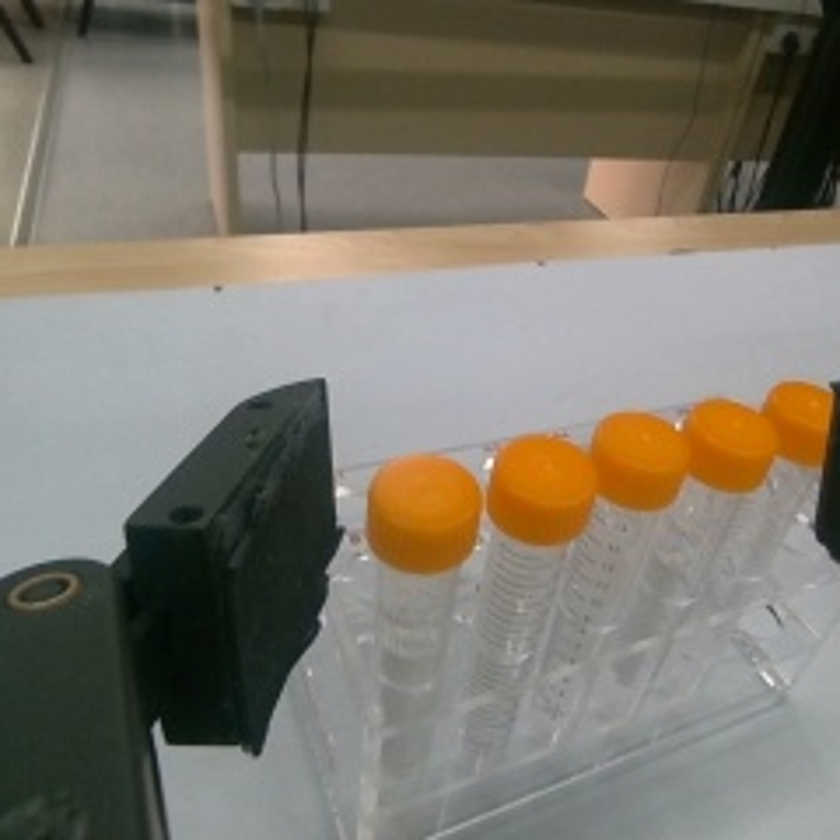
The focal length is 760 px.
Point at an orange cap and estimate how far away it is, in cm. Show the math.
Pixel: (425, 488)
Opposite edges: (425, 456), (425, 572)
Span in pixels = 572 − 456 = 116 px
Physical span ≈ 2.1 cm
Depth = focal length × physical span / span in pixels = 760 × 2.1 / 116 = 13.8 cm
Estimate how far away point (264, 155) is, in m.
1.54
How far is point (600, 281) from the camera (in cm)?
48.4
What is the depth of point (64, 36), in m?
3.18
